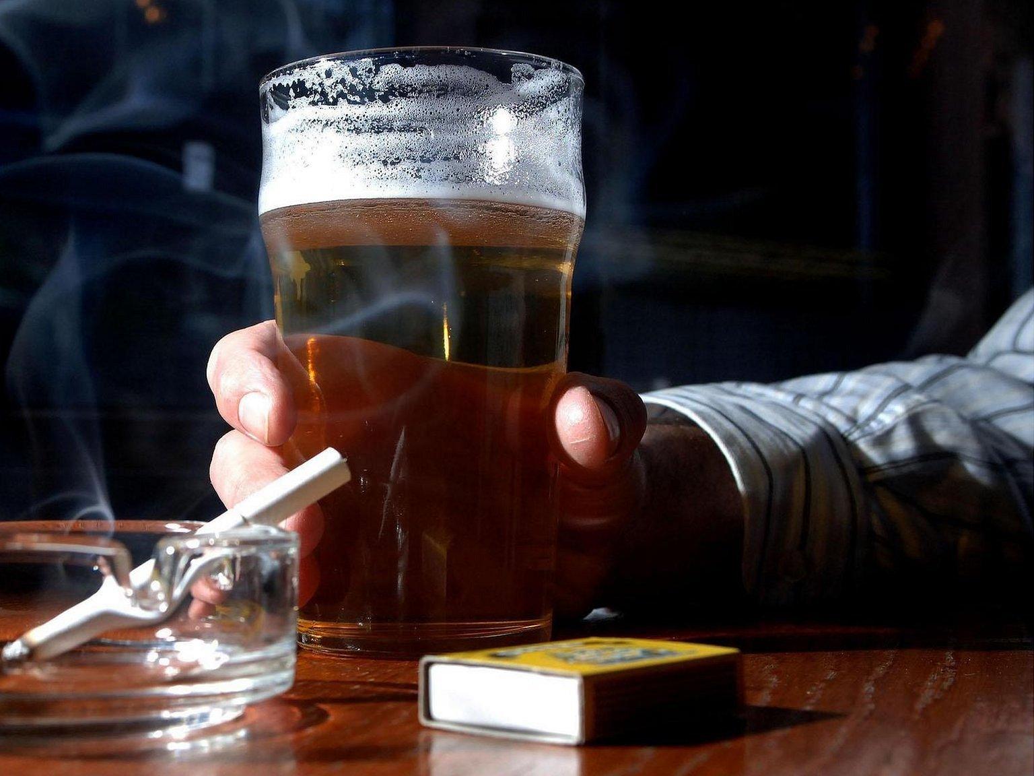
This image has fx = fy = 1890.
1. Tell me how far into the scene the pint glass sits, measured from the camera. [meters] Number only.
0.450
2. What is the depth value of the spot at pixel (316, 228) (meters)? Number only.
0.457
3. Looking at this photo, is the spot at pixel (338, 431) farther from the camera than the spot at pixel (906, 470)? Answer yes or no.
No
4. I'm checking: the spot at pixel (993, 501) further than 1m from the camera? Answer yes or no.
No
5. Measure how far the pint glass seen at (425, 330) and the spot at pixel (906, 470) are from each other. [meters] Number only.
0.289
